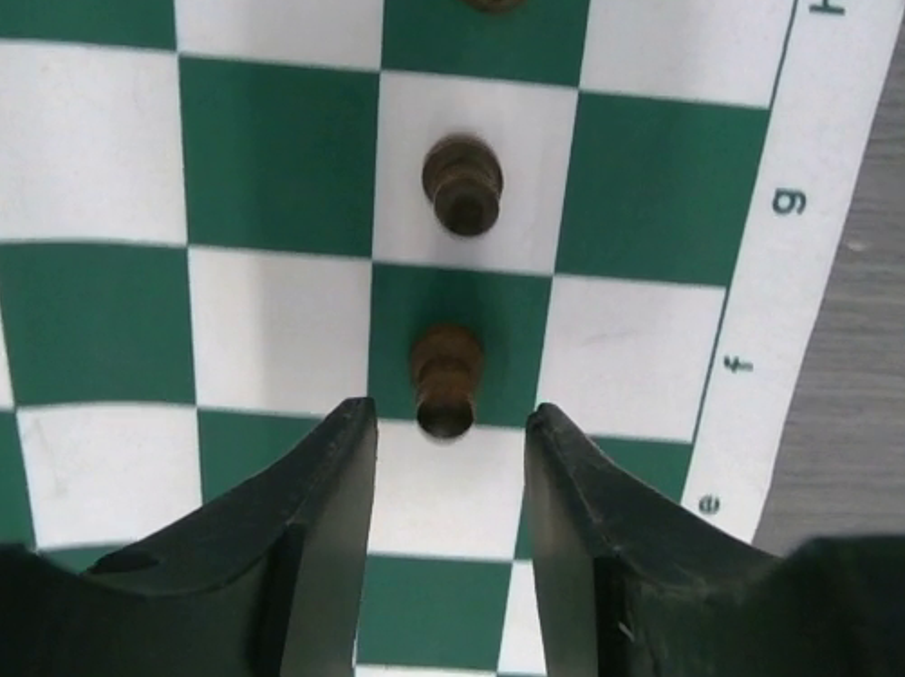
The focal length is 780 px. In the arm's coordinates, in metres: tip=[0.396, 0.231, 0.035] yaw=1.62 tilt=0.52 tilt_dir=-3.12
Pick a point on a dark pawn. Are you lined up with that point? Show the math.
Dark pawn: pixel (447, 380)
Spot straight below the gripper: (444, 416)
Gap right in the image ≈ 0.000 m
Gap up in the image ≈ 0.006 m
Image right, in the arm's axes = (cos(yaw), sin(yaw)) = (cos(1.62), sin(1.62)) = (-0.049, 0.999)
Image up, in the arm's axes = (-sin(yaw), cos(yaw)) = (-0.999, -0.049)
Move = gap right × image right + gap up × image up = 0.000 × (-0.049, 0.999) + 0.006 × (-0.999, -0.049) = (-0.006, 0.000) m
Target = tip + move = (0.396, 0.231) + (-0.006, 0.000) = (0.390, 0.231) m
Length of the move = √((-0.006)² + 0.000²) = 0.006 m
Lined up (within 0.02 m)? 0.006 < 0.02, so yes
